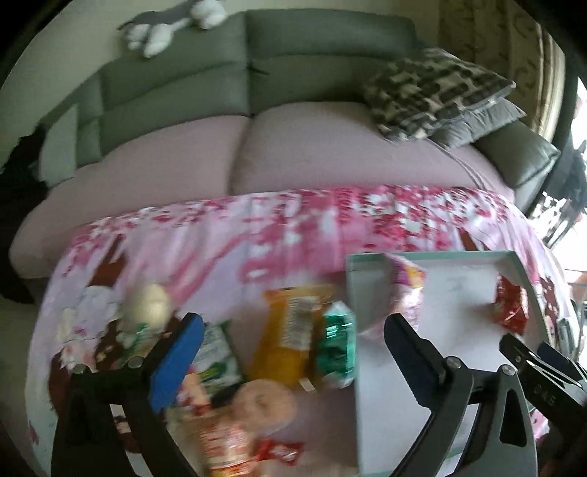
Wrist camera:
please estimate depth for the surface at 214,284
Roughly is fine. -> The depth of the surface at 214,284 is 26cm.
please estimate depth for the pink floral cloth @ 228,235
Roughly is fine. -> The depth of the pink floral cloth @ 228,235 is 31cm.
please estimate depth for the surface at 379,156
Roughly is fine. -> The depth of the surface at 379,156 is 42cm.
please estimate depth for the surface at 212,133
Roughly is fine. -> The depth of the surface at 212,133 is 60cm.
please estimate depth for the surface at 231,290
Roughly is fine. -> The depth of the surface at 231,290 is 26cm.
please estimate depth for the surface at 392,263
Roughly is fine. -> The depth of the surface at 392,263 is 22cm.
